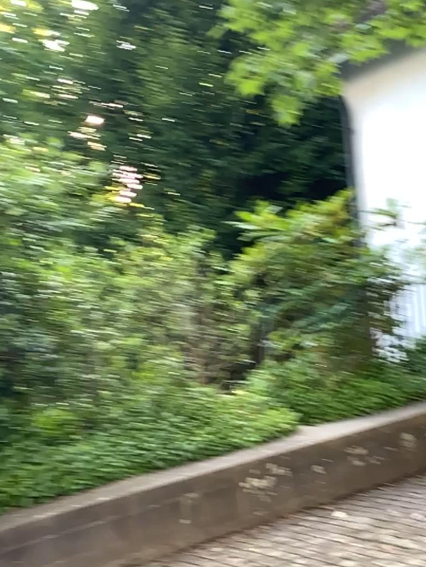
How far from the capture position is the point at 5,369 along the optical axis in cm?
479

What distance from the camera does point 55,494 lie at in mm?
4759

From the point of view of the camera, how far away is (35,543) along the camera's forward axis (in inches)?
175

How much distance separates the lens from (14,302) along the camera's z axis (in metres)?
4.75

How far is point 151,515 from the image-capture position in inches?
192
